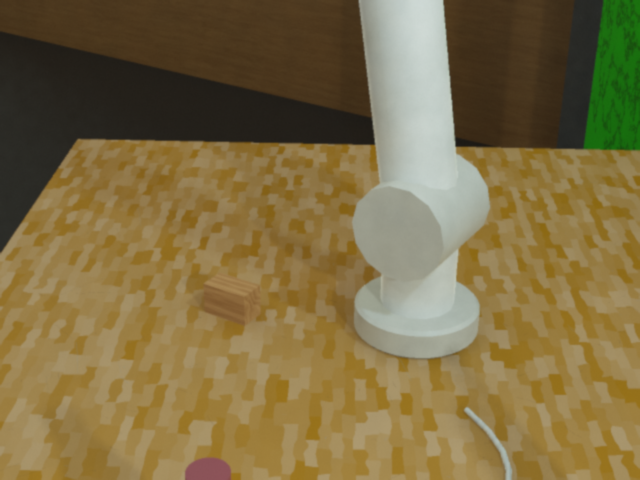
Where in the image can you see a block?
(232, 299)

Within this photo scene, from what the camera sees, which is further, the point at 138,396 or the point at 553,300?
the point at 553,300

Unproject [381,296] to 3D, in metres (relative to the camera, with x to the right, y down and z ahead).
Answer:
(0.069, 0.063, 1.134)

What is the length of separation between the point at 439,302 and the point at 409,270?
6.7 centimetres

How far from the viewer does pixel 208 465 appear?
668 millimetres

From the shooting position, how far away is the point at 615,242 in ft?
4.418

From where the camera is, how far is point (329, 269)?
1.273 meters

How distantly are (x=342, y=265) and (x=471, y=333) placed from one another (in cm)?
23.1

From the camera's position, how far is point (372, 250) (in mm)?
1071

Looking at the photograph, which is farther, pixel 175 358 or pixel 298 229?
pixel 298 229

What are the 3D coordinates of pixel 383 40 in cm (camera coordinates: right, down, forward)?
(6.2, -19.4, 98.7)

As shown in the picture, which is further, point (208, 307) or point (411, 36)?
point (208, 307)

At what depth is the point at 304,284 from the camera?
1.239 meters

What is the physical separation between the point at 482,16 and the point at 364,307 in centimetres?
249.1

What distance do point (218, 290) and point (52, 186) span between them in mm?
460

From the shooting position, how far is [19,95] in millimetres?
4019

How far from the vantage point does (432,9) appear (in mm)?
980

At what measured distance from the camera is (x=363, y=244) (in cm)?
107.5
